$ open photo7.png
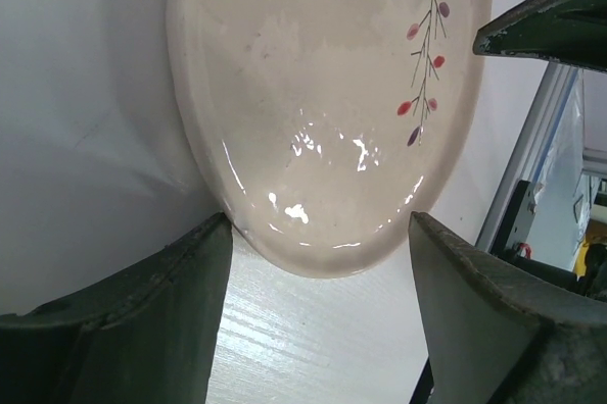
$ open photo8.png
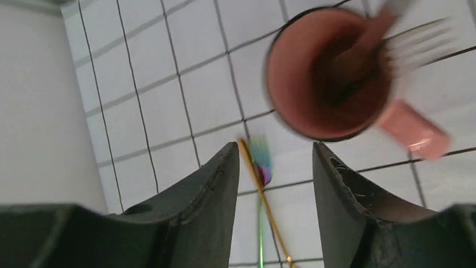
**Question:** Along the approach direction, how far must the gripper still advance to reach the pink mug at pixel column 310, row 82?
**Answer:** The forward offset of the pink mug at pixel column 310, row 82 from the gripper's fingertips along the approach axis is 0.096 metres.

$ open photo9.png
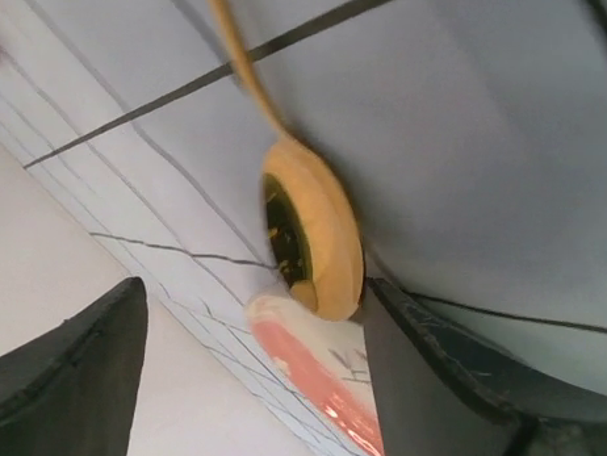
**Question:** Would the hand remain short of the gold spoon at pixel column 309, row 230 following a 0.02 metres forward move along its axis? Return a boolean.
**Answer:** false

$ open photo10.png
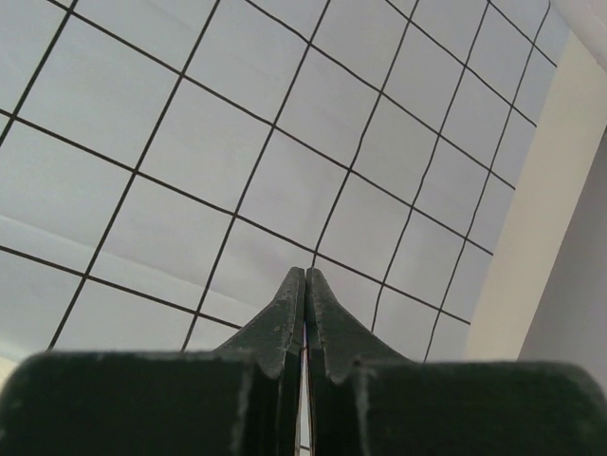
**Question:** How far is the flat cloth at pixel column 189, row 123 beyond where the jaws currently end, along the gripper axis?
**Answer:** The approach-axis offset between the TCP and the flat cloth at pixel column 189, row 123 is 0.181 metres.

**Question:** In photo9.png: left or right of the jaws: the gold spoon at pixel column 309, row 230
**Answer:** The side of the gripper that the gold spoon at pixel column 309, row 230 is on is the right.

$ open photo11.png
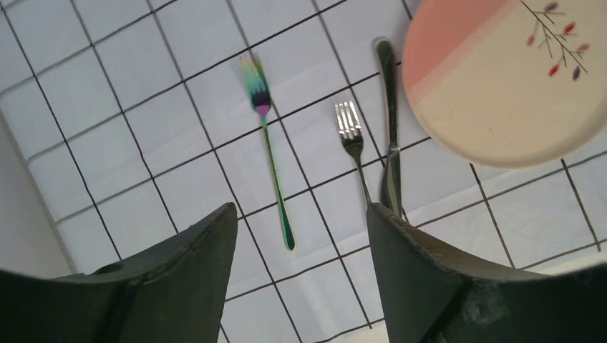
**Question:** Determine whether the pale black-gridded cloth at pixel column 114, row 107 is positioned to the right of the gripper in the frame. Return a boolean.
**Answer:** false

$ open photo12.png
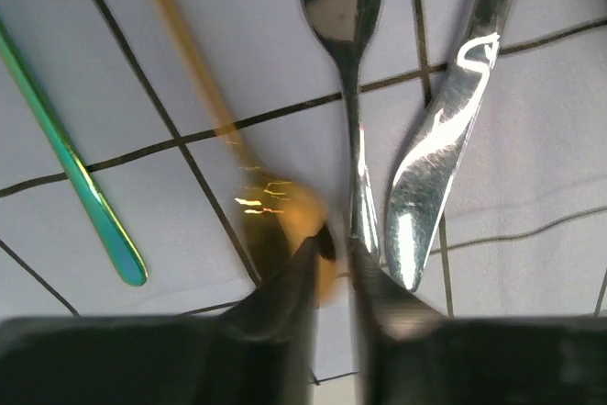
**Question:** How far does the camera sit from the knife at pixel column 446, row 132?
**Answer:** The z-distance from the camera to the knife at pixel column 446, row 132 is 0.135 metres.

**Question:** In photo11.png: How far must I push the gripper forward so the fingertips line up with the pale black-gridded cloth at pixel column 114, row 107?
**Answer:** The approach depth from the fingertips to the pale black-gridded cloth at pixel column 114, row 107 is about 0.200 metres.

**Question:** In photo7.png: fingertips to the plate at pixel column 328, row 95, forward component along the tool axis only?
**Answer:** Projected onto the approach axis, the distance from the fingertips to the plate at pixel column 328, row 95 comes to 0.049 metres.

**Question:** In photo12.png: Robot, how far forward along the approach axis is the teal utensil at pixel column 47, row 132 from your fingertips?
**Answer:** Along the tool axis, the teal utensil at pixel column 47, row 132 sits beyond the tool tip by 0.012 metres.

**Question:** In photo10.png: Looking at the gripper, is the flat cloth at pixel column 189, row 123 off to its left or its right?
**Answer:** The flat cloth at pixel column 189, row 123 is positioned to the gripper's left.

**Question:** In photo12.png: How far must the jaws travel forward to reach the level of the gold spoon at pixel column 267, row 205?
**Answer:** The approach-axis offset between the TCP and the gold spoon at pixel column 267, row 205 is 0.010 metres.

